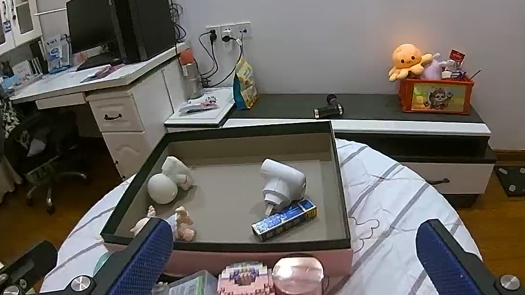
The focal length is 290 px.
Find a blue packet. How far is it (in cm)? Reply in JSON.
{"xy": [284, 217], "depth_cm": 33.2}
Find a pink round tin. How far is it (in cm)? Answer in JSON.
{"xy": [298, 283], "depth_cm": 22.7}
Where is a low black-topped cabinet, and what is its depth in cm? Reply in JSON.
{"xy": [392, 108], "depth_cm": 125.0}
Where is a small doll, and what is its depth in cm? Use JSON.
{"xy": [182, 222], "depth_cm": 32.8}
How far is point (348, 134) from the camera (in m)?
1.134
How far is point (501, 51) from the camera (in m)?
1.153
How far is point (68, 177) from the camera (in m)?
1.665
